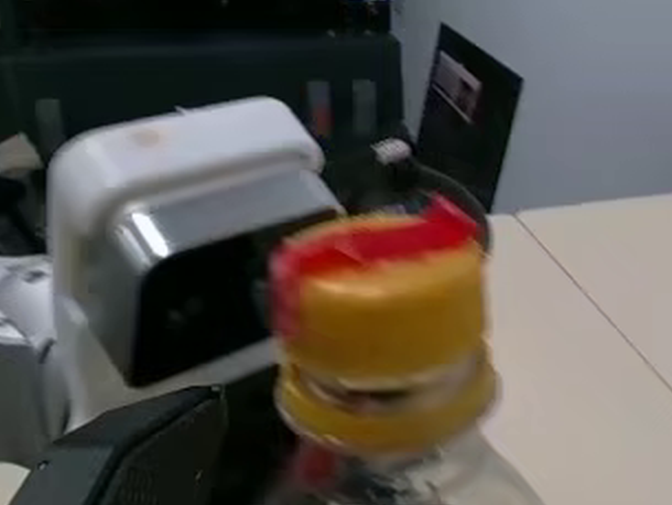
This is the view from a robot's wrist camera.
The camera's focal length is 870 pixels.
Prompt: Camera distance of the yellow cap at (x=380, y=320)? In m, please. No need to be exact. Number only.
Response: 0.10

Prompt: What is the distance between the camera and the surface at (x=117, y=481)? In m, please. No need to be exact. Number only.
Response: 0.07

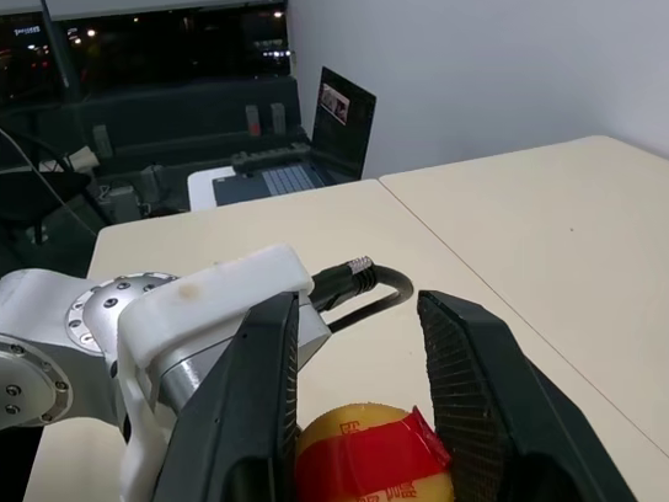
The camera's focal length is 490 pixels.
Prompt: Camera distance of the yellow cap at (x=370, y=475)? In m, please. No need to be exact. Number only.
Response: 0.07

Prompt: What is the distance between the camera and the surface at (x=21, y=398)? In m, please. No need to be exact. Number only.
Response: 0.20

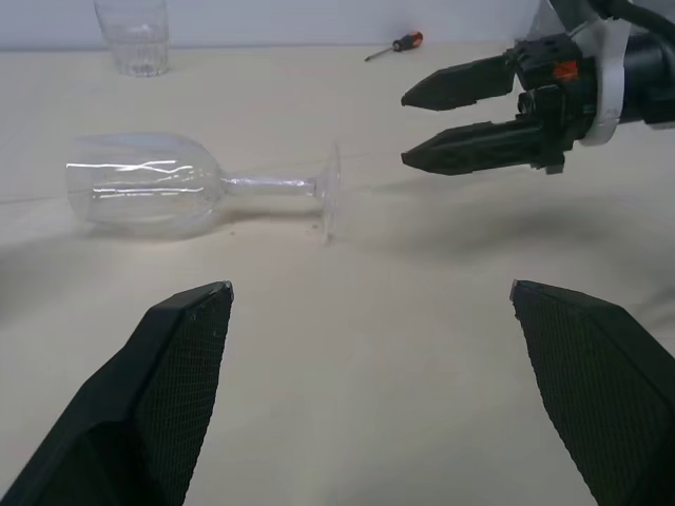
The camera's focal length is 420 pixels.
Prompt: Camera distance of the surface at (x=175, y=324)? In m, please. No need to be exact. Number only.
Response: 0.07

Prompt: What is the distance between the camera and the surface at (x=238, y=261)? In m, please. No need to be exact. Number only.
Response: 0.30

